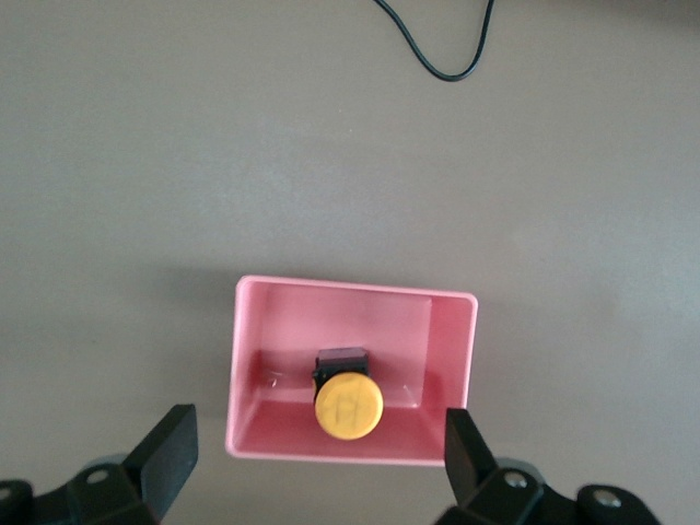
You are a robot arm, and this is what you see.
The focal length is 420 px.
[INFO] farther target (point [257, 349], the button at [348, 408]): point [257, 349]
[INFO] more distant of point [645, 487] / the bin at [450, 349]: point [645, 487]
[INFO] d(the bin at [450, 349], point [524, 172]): 152 millimetres
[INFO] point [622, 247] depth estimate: 339 millimetres
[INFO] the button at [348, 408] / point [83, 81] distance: 287 millimetres
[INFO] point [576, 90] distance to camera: 327 millimetres
